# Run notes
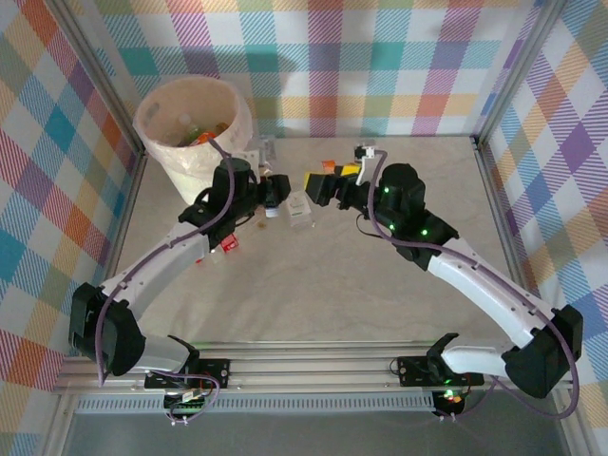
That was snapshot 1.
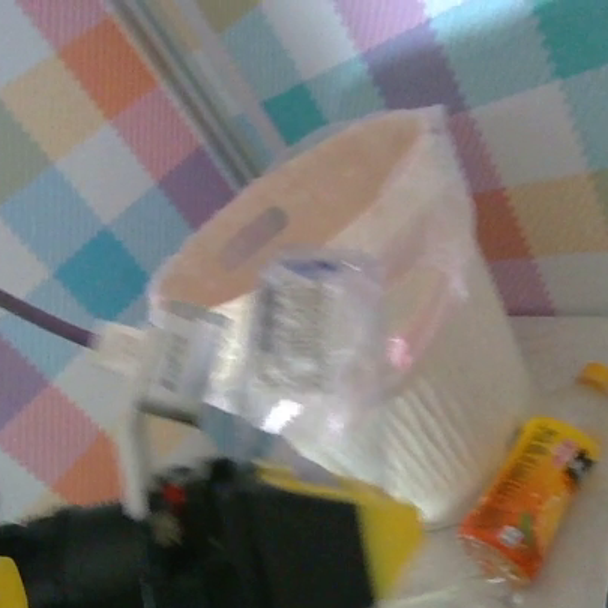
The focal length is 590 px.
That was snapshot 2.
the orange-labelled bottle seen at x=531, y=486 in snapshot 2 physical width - 2.3 inches.
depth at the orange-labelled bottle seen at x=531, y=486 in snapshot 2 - 17.7 inches.
